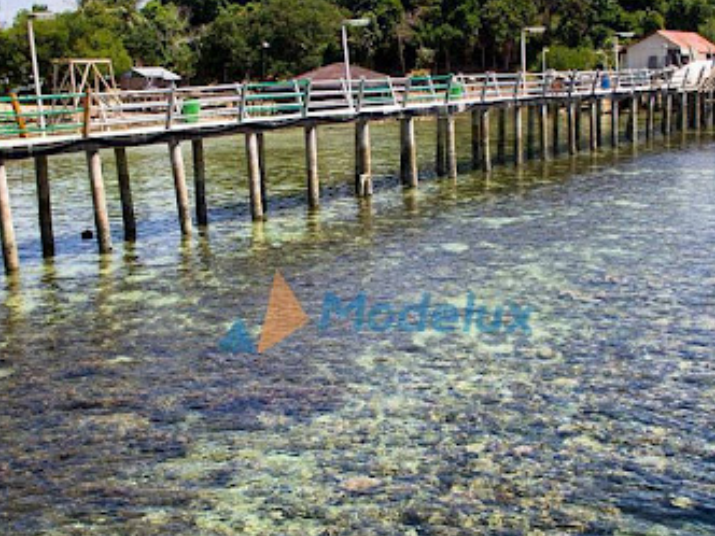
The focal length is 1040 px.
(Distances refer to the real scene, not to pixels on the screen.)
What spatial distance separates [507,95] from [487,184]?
18.7 feet

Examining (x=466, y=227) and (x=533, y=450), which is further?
(x=466, y=227)

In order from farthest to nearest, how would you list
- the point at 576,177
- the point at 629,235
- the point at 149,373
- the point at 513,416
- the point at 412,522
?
the point at 576,177 → the point at 629,235 → the point at 149,373 → the point at 513,416 → the point at 412,522

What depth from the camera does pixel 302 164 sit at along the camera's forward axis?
167 ft

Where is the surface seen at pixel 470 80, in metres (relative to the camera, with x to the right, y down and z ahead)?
(4.59, -7.59, 42.46)

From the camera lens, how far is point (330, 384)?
14.3 m

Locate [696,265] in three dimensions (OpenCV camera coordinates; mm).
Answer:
(7003, -42, 21426)

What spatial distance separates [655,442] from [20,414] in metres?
7.98

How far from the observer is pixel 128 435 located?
41.1 ft

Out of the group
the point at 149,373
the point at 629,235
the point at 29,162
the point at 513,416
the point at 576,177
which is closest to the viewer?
the point at 513,416

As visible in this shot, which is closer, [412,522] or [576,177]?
[412,522]

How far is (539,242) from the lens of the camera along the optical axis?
2475cm

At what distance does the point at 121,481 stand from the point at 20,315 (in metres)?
8.89

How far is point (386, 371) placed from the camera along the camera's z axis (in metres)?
14.8

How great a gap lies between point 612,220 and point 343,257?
8.29m

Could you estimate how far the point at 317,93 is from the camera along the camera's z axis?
1230 inches

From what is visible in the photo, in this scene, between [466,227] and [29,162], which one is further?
[29,162]

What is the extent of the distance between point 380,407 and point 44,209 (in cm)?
1453

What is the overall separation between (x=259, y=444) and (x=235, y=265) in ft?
37.2

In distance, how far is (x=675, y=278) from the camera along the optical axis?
20.2 metres

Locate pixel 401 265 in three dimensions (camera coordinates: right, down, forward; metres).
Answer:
(0.95, -0.04, 22.41)

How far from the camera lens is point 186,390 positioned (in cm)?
1421

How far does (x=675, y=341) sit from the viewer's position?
1565 centimetres
